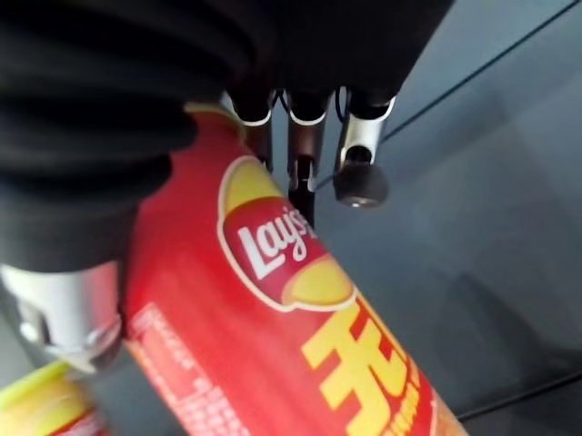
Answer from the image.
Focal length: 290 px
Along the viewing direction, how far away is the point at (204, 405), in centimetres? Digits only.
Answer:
7.5
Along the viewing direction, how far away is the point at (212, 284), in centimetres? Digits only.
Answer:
7.7
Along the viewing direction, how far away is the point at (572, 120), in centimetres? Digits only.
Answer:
24.8
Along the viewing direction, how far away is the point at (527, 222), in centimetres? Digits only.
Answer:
27.9
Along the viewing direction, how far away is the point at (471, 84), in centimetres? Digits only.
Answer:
27.9
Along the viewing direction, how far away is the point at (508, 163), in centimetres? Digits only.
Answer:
27.7
